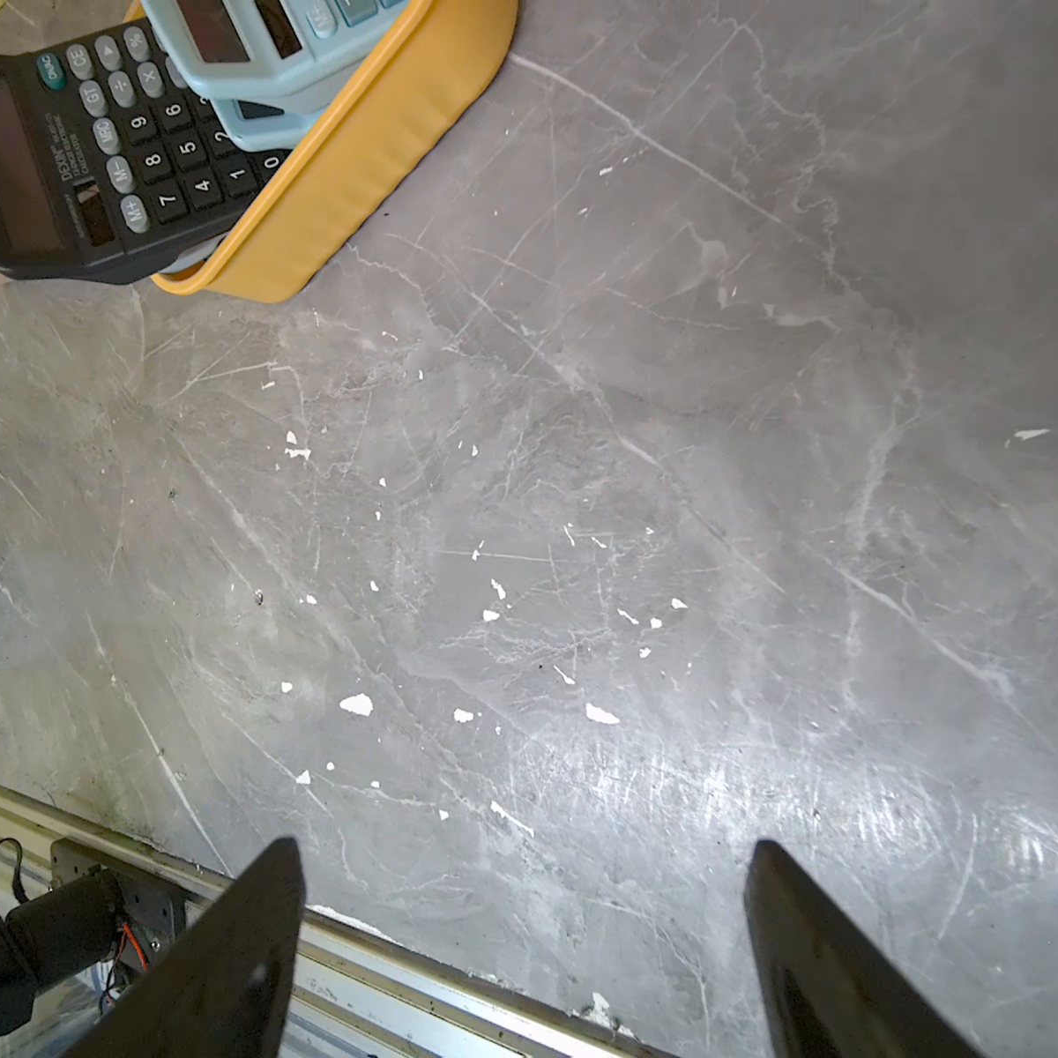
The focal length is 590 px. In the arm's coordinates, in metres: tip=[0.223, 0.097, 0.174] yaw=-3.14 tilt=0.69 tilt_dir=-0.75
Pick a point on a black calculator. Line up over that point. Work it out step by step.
Black calculator: pixel (100, 170)
Spot straight below the gripper: (728, 659)
Gap right in the picture ≈ -0.279 m
Gap up in the picture ≈ 0.212 m
Picture right, in the arm's axes = (cos(yaw), sin(yaw)) = (cos(-3.14), sin(-3.14)) = (-1.000, -0.002)
Picture up, in the arm's axes = (-sin(yaw), cos(yaw)) = (0.002, -1.000)
Move = gap right * picture right + gap up * picture up = -0.279 * (-1.000, -0.002) + 0.212 * (0.002, -1.000) = (0.279, -0.211) m
New position = tip + move = (0.223, 0.097) + (0.279, -0.211) = (0.502, -0.114) m
Length of the move = sqrt(0.279^2 + (-0.211)^2) = 0.350 m
Already lined up (within 0.02 m)? 0.350 >= 0.02, so no
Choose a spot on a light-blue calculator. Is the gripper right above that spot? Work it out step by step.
Light-blue calculator: pixel (270, 53)
Spot straight below the gripper: (728, 659)
Gap right in the picture ≈ -0.176 m
Gap up in the picture ≈ 0.240 m
Picture right, in the arm's axes = (cos(yaw), sin(yaw)) = (cos(-3.14), sin(-3.14)) = (-1.000, -0.002)
Picture up, in the arm's axes = (-sin(yaw), cos(yaw)) = (0.002, -1.000)
Move = gap right * picture right + gap up * picture up = -0.176 * (-1.000, -0.002) + 0.240 * (0.002, -1.000) = (0.176, -0.240) m
New position = tip + move = (0.223, 0.097) + (0.176, -0.240) = (0.399, -0.143) m
Length of the move = sqrt(0.176^2 + (-0.240)^2) = 0.298 m
Lined up (within 0.02 m)? 0.298 >= 0.02, so no
